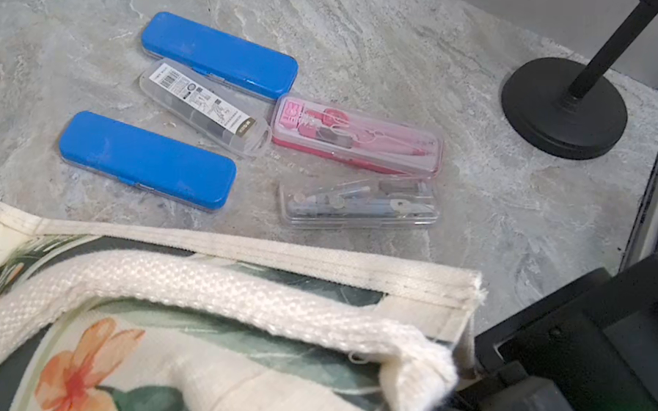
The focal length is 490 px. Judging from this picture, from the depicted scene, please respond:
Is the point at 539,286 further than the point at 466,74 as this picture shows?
No

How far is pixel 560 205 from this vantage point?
52.1cm

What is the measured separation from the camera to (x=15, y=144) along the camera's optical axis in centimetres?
41.0

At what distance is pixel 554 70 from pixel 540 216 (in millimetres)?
169

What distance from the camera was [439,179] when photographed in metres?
0.506

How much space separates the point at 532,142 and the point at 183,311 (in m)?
0.491

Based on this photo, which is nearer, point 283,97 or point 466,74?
point 283,97

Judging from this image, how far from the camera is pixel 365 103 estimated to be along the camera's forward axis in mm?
537

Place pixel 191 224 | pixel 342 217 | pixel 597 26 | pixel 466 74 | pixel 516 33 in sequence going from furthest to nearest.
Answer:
1. pixel 597 26
2. pixel 516 33
3. pixel 466 74
4. pixel 342 217
5. pixel 191 224

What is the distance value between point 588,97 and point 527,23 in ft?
0.559

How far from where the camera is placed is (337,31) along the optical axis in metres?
0.584

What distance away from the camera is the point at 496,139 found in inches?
21.59

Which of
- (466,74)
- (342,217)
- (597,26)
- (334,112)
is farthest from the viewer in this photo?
(597,26)

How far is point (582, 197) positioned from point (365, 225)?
214mm

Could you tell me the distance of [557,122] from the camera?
557 mm

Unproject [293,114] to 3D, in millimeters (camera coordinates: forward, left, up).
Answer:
(488, 38, 78)

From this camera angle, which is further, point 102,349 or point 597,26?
point 597,26

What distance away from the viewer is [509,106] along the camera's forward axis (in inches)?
22.25

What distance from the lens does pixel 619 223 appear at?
1.721ft

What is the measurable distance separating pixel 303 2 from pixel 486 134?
24.0 cm

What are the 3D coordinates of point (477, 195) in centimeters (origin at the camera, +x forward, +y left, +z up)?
(50.5, -12.9, 0.4)

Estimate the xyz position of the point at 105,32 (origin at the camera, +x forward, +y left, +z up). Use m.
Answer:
(0.508, 0.236, 0.170)

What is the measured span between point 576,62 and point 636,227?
0.178 m
